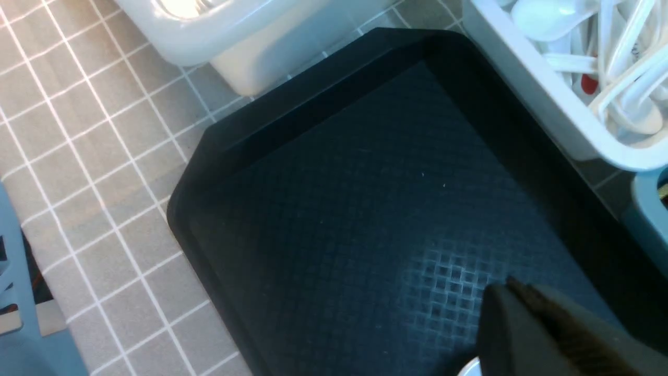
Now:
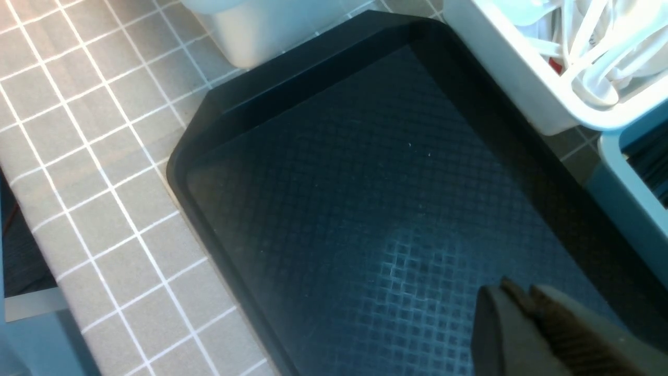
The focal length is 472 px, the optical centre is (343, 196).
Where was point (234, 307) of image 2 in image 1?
[236, 352]
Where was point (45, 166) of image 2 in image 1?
[52, 207]
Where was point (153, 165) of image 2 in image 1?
[156, 203]
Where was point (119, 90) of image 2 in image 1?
[122, 125]
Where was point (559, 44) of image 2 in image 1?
[595, 57]
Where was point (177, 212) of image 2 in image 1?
[180, 253]
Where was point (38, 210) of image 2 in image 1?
[47, 253]
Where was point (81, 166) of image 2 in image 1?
[87, 207]
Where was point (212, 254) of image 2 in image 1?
[213, 297]
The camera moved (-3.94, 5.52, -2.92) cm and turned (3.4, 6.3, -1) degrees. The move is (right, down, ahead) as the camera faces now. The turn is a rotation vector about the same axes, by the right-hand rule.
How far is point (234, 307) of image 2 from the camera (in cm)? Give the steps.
Same point in image 1: (236, 352)
Lens distortion: small
Corrected for the turn = (236, 352) rotated by (-3.4, -6.3, 1) degrees = (174, 387)
Parallax in y = 387 − 307 = 80 px
Pixels from centre = 387 − 196 = 191 px
Depth = (focal length × move down − pixels from centre × move ahead) / parallax = (472 × 5.52 − 191 × (-2.92)) / 80 = (2605.44 − (-557.72)) / 80 = 3163.16 / 80 = 39.5 cm
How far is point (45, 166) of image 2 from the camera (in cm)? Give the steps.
Same point in image 1: (52, 207)
Lens distortion: small
Corrected for the turn = (52, 207) rotated by (-3.4, -6.3, 1) degrees = (-27, 231)
Parallax in x = -27 − 45 = -72 px
Pixels from centre = -27 − 343 = -370 px
Depth = (focal length × move right − pixels from centre × move ahead) / parallax = (472 × (-3.94) − (-370) × (-2.92)) / (-72) = (-1859.68 − 1080.4) / (-72) = -2940.08 / (-72) = 40.8 cm
